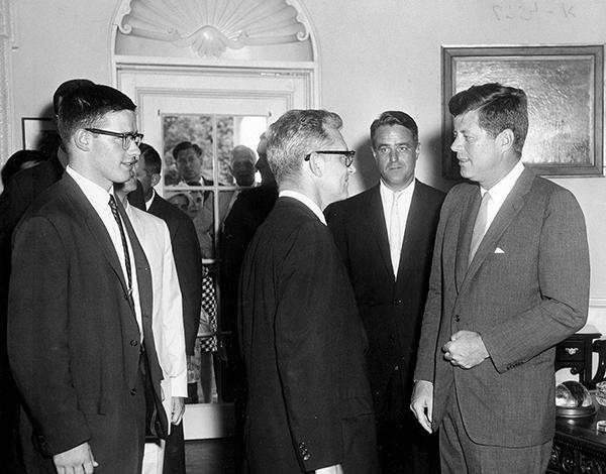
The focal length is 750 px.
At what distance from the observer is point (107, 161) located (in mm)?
2230

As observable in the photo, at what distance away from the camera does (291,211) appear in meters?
2.06

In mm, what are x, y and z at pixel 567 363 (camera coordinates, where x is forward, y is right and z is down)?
(4453, 1578, 757)

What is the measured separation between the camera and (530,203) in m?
2.16

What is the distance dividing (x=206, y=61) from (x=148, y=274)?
2669 millimetres

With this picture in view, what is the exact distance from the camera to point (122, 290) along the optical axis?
7.09 feet

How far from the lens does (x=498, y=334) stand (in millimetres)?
2092

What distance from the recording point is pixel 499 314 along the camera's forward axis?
216 centimetres

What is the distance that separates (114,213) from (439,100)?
3077 millimetres

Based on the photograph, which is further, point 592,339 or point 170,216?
point 592,339

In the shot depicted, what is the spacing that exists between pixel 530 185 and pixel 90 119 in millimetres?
1323

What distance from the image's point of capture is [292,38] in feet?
15.8

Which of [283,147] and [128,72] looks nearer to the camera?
[283,147]

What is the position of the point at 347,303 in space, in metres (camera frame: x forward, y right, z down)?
(2.05, 0.12, 0.18)

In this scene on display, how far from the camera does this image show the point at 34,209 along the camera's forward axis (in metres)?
2.09

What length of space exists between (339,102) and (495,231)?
111 inches

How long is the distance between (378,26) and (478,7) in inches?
26.4

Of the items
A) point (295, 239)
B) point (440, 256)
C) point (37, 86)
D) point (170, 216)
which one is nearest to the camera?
point (295, 239)

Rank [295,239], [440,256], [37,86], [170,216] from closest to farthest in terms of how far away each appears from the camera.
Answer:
[295,239] → [440,256] → [170,216] → [37,86]

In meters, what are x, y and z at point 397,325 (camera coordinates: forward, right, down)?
(3.43, 0.43, 0.41)

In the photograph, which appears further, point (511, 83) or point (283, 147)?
point (511, 83)

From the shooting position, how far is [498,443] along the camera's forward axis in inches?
84.0

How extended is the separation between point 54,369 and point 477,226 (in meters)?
1.30
